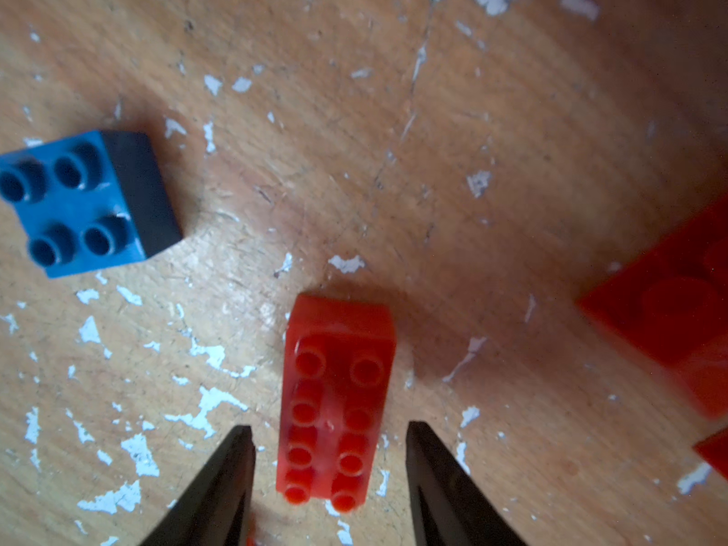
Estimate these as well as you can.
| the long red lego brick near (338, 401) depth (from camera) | 8.9 cm |
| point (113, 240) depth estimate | 7.1 cm |
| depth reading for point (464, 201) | 9.5 cm |
